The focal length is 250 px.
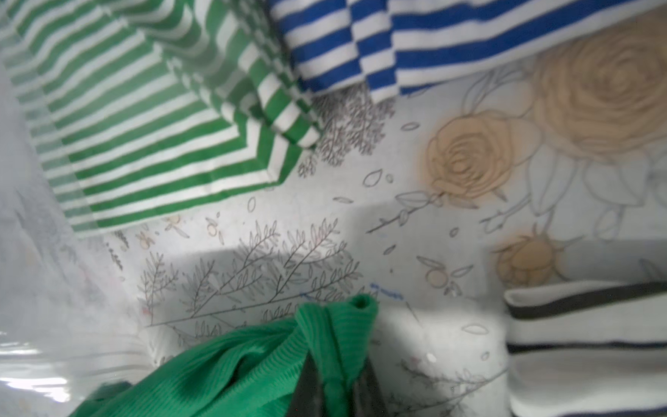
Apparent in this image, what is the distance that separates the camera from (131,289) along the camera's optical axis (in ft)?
0.572

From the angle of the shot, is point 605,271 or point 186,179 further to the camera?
point 186,179

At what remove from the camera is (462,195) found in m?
0.090

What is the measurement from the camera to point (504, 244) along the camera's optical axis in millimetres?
89

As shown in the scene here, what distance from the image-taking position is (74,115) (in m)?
0.146

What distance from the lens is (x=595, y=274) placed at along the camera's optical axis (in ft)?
0.270

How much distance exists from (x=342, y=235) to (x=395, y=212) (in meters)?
0.025

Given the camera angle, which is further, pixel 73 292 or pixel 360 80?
pixel 73 292

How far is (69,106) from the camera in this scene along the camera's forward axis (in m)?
0.146

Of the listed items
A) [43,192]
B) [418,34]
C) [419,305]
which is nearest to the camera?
[418,34]

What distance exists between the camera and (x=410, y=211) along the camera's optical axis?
9.7 centimetres

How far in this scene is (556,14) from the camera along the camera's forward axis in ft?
0.208

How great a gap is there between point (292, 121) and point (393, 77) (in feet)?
0.113

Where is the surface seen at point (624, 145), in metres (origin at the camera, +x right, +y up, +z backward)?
(0.084, 0.017, -0.072)

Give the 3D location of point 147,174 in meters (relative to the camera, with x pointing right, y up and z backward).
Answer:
(-0.096, 0.017, -0.132)

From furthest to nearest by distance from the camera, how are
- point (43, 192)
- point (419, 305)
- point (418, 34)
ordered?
1. point (43, 192)
2. point (419, 305)
3. point (418, 34)

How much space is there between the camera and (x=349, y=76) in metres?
0.086

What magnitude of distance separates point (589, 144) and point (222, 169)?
130mm

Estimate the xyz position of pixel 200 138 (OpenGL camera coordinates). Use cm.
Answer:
(-6.0, 2.9, -11.4)

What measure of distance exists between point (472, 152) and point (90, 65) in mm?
183

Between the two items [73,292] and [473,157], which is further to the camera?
[73,292]

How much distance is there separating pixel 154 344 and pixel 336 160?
0.593 ft

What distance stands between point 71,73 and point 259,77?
136mm
